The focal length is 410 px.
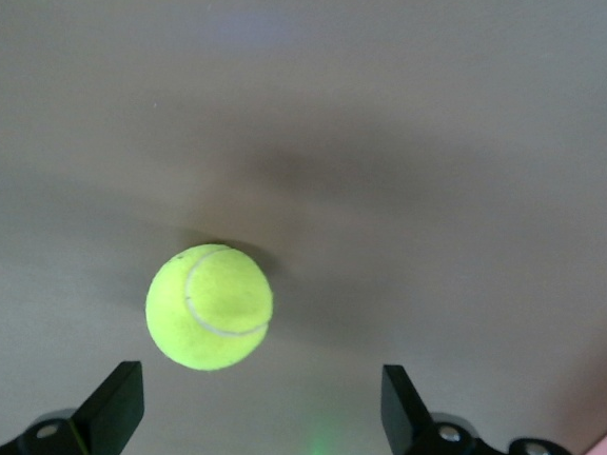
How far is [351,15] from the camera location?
18.0 centimetres

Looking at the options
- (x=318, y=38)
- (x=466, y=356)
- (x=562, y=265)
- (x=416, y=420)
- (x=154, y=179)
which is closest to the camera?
(x=416, y=420)

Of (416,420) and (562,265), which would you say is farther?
(562,265)

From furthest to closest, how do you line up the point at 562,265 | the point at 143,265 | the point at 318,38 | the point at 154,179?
the point at 562,265, the point at 143,265, the point at 154,179, the point at 318,38

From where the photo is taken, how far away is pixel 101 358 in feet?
0.893

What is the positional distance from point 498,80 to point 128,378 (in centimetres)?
20.8

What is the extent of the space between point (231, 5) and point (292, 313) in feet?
0.589

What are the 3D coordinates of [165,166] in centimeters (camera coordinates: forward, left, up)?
(20.7, 7.1, 3.1)

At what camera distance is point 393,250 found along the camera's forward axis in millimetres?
248

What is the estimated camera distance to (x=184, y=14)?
6.82 inches

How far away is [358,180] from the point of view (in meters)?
0.222

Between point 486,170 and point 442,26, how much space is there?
3.19 inches

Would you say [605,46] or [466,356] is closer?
[605,46]

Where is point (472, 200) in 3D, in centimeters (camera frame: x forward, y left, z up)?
(23.5, -9.7, 1.5)

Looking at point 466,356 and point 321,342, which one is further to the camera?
point 466,356

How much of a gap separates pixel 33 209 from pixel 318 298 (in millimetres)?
171

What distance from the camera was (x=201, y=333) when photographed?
184mm

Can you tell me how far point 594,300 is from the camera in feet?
0.939

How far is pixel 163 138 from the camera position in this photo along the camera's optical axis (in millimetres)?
200

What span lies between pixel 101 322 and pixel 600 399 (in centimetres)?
39.7

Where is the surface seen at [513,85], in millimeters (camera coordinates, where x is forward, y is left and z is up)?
(203, -104, 70)

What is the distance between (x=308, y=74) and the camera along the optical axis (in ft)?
0.627

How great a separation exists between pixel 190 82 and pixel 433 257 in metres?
0.171
